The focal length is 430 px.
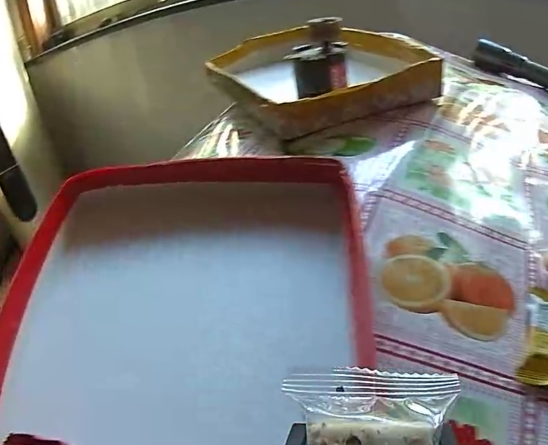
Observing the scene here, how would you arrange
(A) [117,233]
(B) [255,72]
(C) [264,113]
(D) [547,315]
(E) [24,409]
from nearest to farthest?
1. (E) [24,409]
2. (D) [547,315]
3. (A) [117,233]
4. (C) [264,113]
5. (B) [255,72]

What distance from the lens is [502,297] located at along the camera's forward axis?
23.9cm

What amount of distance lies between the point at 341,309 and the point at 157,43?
5.123 feet

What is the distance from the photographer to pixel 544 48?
1052mm

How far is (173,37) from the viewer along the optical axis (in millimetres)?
1475

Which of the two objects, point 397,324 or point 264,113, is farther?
point 264,113

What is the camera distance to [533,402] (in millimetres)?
182

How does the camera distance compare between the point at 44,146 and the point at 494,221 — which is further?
the point at 44,146

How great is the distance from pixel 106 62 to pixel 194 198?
5.293ft

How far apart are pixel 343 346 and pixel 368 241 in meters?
0.08

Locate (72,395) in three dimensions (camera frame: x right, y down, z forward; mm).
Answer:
(-109, 81, 196)

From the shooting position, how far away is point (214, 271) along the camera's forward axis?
0.25 m

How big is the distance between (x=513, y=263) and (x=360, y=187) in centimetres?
12.1

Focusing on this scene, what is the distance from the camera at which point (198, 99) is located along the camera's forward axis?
1602 millimetres

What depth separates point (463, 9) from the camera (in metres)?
1.10

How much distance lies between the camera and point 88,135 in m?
1.85

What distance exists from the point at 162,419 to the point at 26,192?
1808mm

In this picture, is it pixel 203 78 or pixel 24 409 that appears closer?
pixel 24 409

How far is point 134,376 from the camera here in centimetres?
20.3

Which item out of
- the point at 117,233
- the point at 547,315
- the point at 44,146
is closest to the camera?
the point at 547,315

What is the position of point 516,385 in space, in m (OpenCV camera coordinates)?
(0.128, 0.084, 0.191)

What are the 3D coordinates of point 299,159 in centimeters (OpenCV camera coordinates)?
(1.5, -4.1, 28.2)

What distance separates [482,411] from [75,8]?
218.4cm
